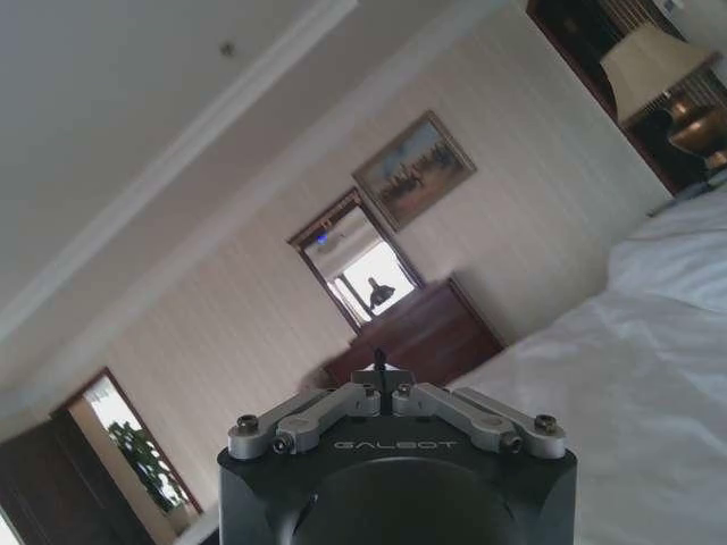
Please tell me the depth of point (623, 442) as seen from the camera. In feet, please. Return JSON. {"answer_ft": 2.3}
Is point (582, 394) out past 1.5ft from the camera? Return JSON. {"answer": true}
Can you tell how far point (223, 65) is from the camera? In feet, please. Return JSON. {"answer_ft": 8.1}
Depth check: which is nearer the camera, point (82, 403) or point (551, 224)? Return JSON. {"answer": "point (551, 224)"}
